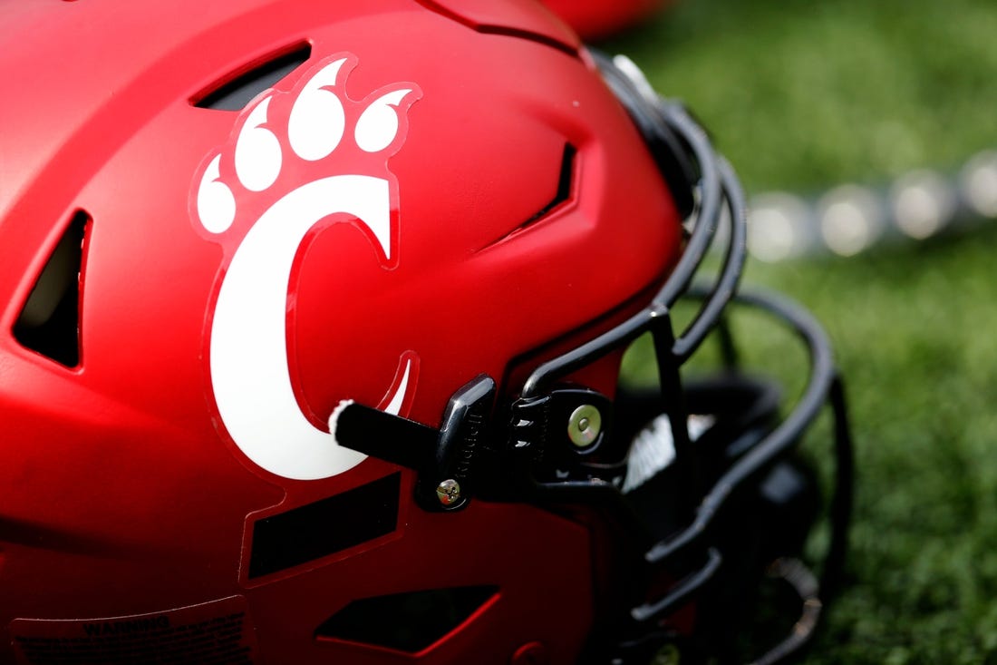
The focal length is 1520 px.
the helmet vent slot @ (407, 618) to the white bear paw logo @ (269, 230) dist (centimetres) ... 14.0
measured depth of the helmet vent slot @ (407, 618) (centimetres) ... 47.0
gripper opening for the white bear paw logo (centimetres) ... 5.3
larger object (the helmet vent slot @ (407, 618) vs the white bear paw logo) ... white bear paw logo
